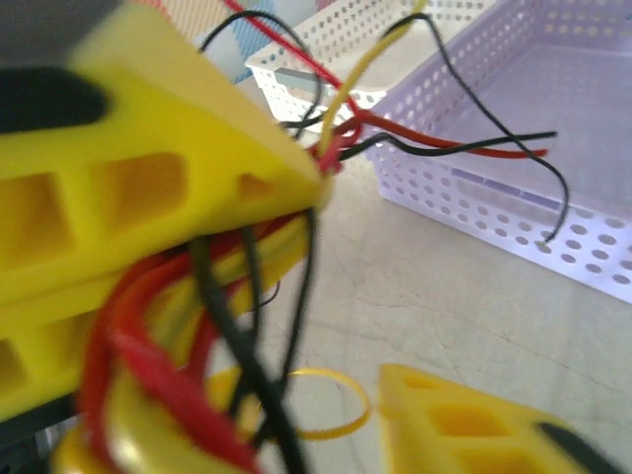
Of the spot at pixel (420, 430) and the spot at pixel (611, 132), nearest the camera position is the spot at pixel (420, 430).
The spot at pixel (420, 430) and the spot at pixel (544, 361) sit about two hundred twenty millimetres from each other.
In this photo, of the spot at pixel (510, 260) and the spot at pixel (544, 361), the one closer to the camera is the spot at pixel (544, 361).
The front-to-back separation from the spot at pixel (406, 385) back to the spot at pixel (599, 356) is one hundred fifty-two millimetres.
